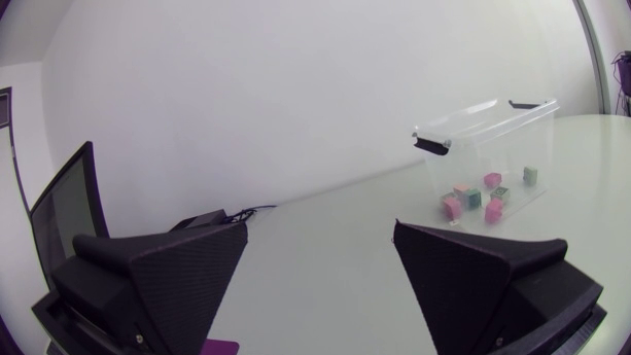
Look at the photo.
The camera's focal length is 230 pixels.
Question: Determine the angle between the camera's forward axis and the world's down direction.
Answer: approx. 75°

